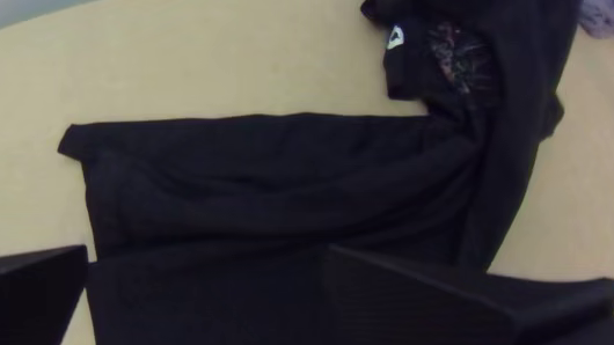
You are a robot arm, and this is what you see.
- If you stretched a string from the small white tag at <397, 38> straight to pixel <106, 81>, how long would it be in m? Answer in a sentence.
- The actual distance between the small white tag at <397, 38> and pixel <106, 81> is close to 0.304 m.
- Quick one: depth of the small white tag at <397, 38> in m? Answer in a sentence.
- In camera coordinates, the small white tag at <397, 38> has a depth of 0.394 m.
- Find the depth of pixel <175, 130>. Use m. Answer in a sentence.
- The distance from the camera to pixel <175, 130> is 0.337 m.
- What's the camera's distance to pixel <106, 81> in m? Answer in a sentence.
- Pixel <106, 81> has a depth from the camera of 0.358 m.
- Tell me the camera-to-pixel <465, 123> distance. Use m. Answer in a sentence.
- Seen from the camera, pixel <465, 123> lies at a depth of 0.348 m.
